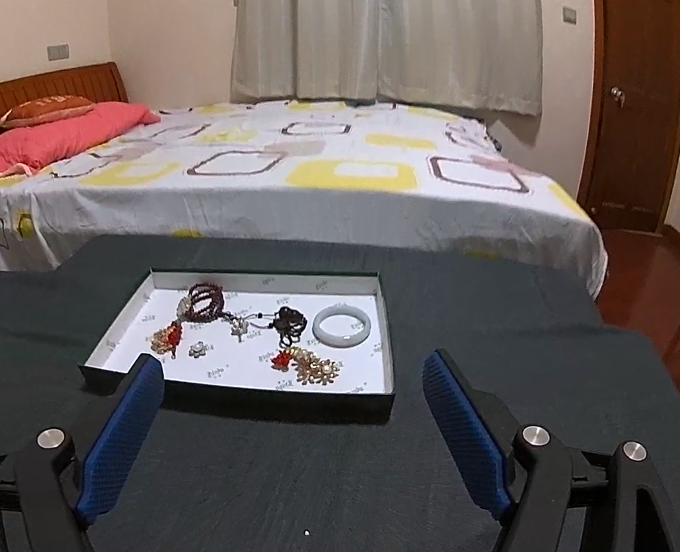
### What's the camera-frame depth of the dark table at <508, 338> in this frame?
~45.2 cm.

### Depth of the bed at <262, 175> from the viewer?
~78.1 cm.

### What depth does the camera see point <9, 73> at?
~115.0 cm.

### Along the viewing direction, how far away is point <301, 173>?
~77.6 cm.

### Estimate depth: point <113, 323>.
~41.5 cm.

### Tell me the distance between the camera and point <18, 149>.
~99.1 cm.

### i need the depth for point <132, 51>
~185.3 cm.

